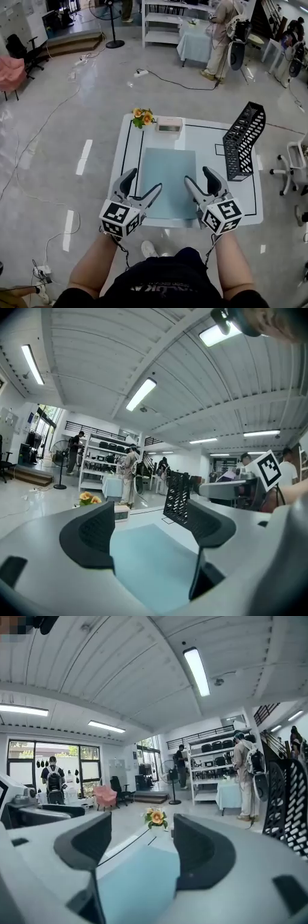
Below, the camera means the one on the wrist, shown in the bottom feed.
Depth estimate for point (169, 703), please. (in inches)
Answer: 98.3 inches from the camera.
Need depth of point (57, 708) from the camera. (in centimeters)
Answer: Roughly 157.8 centimeters.
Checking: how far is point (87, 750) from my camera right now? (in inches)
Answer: Approximately 146.8 inches.
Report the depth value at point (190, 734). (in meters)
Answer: Estimated at 6.680 meters.
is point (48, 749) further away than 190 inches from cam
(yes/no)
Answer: no
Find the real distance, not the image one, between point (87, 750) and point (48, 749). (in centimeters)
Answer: They're about 154.4 centimeters apart.
